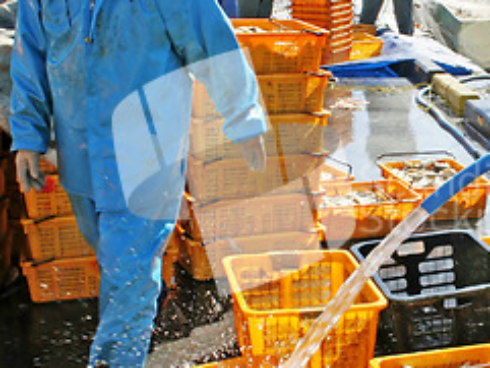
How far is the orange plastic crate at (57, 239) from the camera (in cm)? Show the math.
Opposite edges: (24, 256), (93, 251)
Physical size ~ 35.4 cm
Apparent size = sqrt((93 - 24)**2 + (256 - 251)**2) = 69 px
Focal length ~ 890 px
Depth = focal length * physical size / apparent size = 890 * 35.4 / 69 = 456.6 cm
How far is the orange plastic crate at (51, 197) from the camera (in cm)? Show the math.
Opposite edges: (23, 202), (67, 194)
Physical size ~ 22.6 cm
Apparent size = sqrt((67 - 23)**2 + (202 - 194)**2) = 45 px
Depth = focal length * physical size / apparent size = 890 * 22.6 / 45 = 447.0 cm
